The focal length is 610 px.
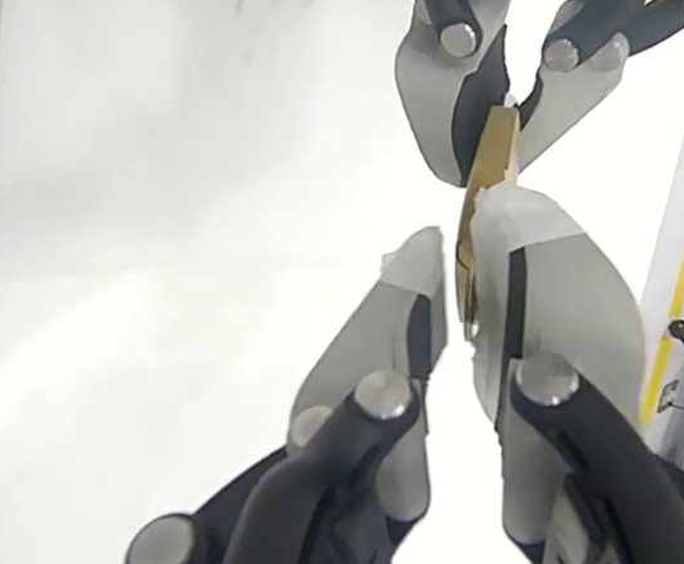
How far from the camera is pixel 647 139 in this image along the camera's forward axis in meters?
0.397

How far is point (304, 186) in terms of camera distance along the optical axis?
0.888 ft

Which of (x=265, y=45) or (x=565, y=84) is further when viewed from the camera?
(x=265, y=45)

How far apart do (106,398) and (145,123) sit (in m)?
0.113

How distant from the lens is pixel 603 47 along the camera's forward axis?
0.413 ft

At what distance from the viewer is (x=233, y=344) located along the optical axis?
285 millimetres

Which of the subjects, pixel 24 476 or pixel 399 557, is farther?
pixel 399 557

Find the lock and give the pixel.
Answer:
(500, 160)

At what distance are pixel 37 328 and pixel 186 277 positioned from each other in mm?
56

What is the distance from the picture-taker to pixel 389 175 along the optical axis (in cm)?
29.1

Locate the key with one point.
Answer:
(463, 282)

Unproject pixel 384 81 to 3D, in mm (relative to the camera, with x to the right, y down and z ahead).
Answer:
(19, -90, 271)

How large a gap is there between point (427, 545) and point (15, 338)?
12.20 inches

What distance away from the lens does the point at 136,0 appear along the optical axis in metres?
0.211

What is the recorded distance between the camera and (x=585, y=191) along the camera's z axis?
37.9 centimetres

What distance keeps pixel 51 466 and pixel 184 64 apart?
0.169 m

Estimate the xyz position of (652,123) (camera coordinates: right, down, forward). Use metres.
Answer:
(0.218, -0.111, 0.394)

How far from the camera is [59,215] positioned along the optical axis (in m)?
0.228

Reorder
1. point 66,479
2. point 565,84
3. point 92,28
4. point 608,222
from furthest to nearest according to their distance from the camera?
point 608,222 > point 66,479 > point 92,28 > point 565,84
